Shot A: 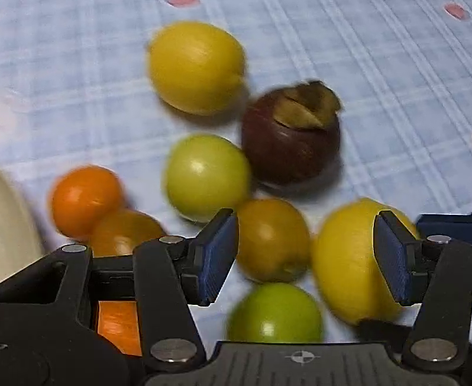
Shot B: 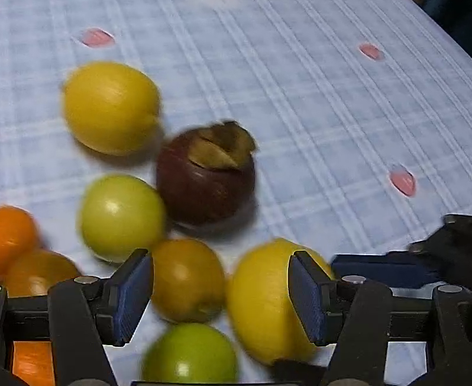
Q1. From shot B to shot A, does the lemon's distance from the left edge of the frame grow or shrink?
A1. Grow.

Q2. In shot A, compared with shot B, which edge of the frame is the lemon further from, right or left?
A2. Left.

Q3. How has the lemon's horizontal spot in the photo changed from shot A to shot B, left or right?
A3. Left.

